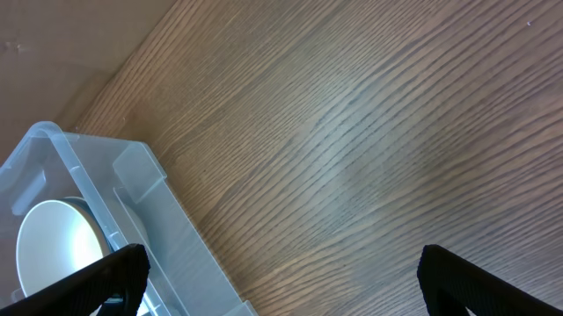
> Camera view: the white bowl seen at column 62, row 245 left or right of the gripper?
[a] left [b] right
[a]
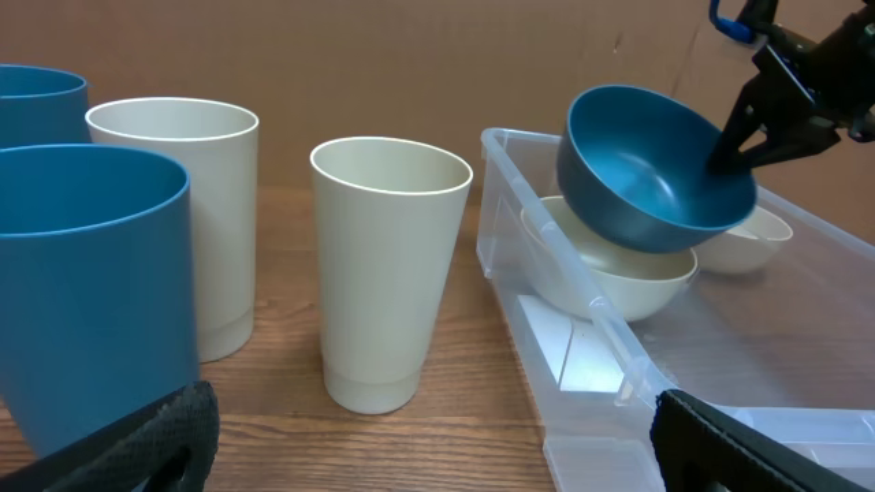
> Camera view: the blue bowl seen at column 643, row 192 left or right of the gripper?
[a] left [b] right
[b]
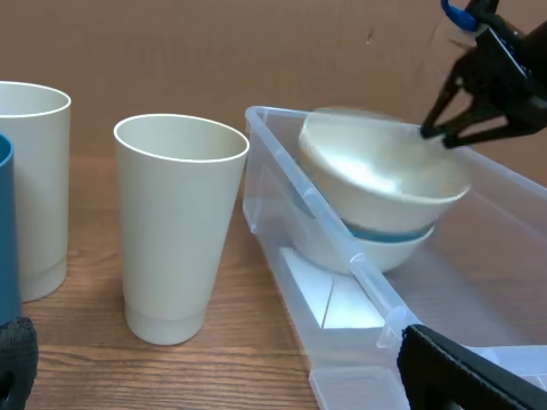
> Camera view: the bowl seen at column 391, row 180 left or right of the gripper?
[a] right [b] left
[a]
